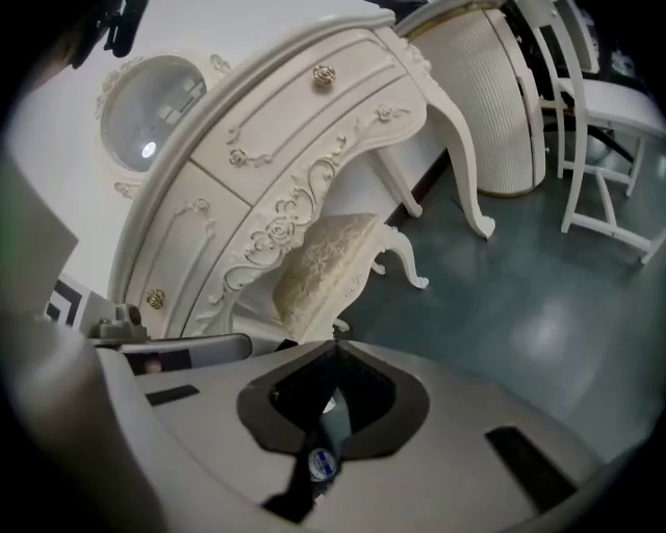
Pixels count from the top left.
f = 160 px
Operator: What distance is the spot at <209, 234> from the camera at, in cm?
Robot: Roughly 18.7 centimetres.
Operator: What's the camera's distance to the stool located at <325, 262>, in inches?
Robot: Roughly 13.8 inches.
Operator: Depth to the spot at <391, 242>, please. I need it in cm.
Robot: Roughly 38.6 centimetres.
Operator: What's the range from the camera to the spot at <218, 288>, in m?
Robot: Roughly 0.214 metres.
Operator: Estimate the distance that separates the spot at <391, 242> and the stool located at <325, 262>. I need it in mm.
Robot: Roughly 179 millimetres.
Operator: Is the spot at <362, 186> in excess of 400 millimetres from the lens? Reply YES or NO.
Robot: YES.
